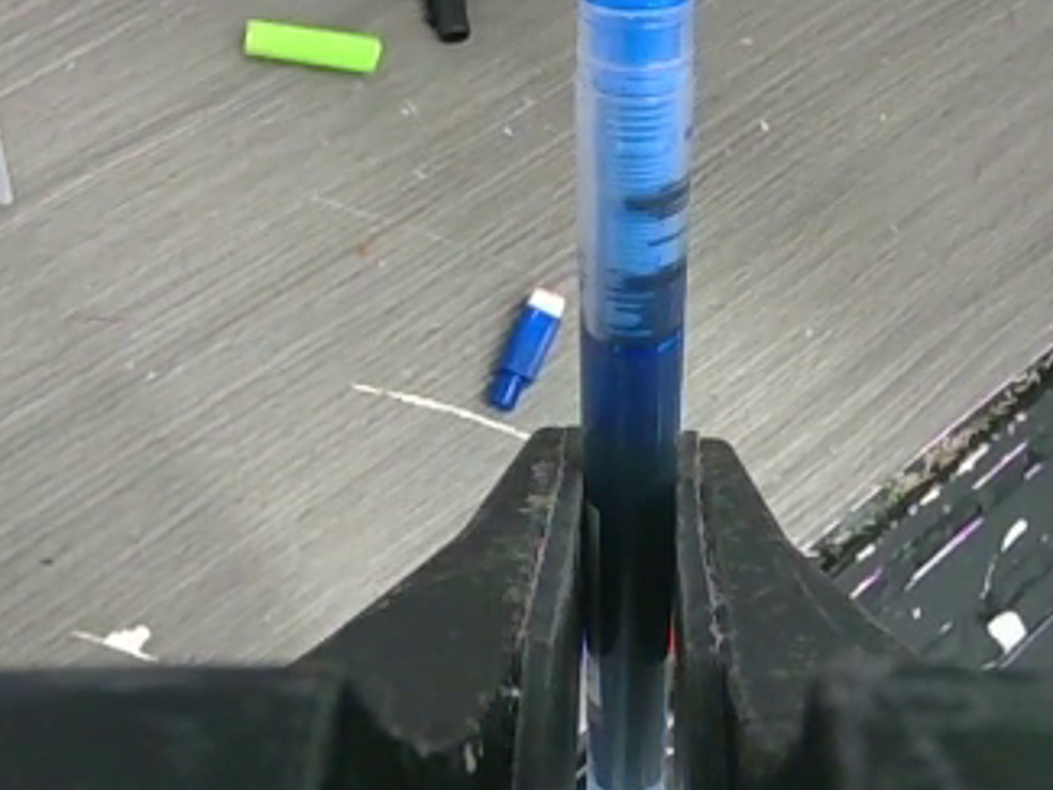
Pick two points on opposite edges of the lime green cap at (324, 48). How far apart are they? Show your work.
Physical size: about 4.2 cm
Edge pixels: (244, 37), (379, 56)
Size in the image = sqrt((379 - 244)^2 + (56 - 37)^2) = 136 px
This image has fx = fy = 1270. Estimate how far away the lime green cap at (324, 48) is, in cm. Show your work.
Depth = focal length * physical size / size in the image = 1270 * 4.2 / 136 = 39.2 cm
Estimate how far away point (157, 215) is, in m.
0.386
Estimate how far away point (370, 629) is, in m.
0.087
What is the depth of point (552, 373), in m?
0.412
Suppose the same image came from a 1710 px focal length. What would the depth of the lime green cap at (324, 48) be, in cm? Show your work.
Depth = focal length * physical size / size in the image = 1710 * 4.2 / 136 = 52.8 cm
